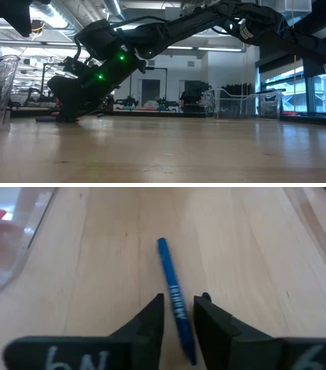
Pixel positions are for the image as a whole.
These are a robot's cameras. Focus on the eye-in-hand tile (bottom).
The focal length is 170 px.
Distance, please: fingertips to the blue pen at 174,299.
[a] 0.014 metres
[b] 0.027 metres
b
